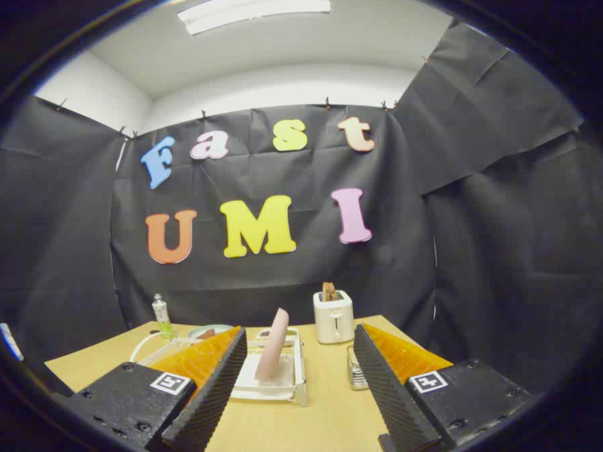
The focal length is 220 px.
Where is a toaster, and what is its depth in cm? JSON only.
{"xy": [333, 316], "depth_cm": 64.5}
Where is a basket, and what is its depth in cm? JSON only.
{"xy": [356, 374], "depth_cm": 35.6}
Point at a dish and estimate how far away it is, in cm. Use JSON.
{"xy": [209, 331], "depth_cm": 78.5}
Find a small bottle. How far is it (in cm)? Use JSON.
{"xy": [162, 315], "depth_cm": 67.5}
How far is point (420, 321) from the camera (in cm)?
96.3
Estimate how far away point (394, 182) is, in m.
1.061
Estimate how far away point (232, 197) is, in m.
1.051
